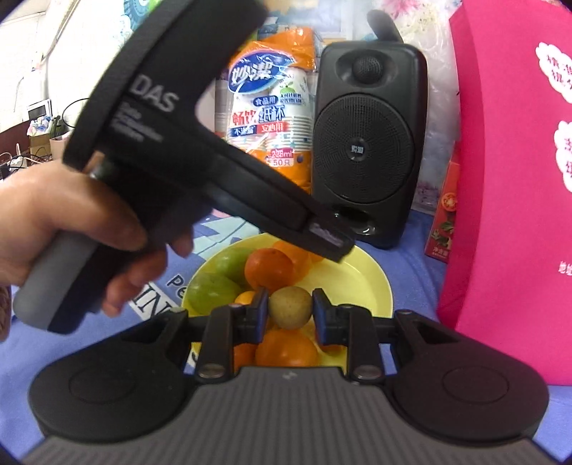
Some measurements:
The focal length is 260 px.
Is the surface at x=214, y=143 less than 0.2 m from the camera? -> Yes
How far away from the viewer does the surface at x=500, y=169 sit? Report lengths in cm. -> Around 14.8 cm
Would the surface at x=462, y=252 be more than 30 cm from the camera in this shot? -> No
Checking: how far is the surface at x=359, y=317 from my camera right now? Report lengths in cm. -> Around 8.7 cm
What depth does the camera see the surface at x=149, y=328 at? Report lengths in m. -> Around 0.073 m
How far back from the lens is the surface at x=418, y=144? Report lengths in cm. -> Around 24.9 cm
